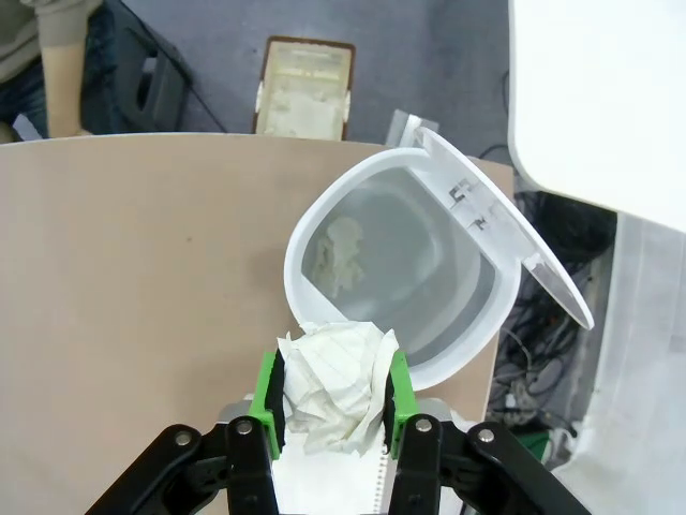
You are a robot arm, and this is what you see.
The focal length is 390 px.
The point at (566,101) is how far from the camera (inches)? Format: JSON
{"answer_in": 14.4}
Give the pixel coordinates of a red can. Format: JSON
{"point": null}
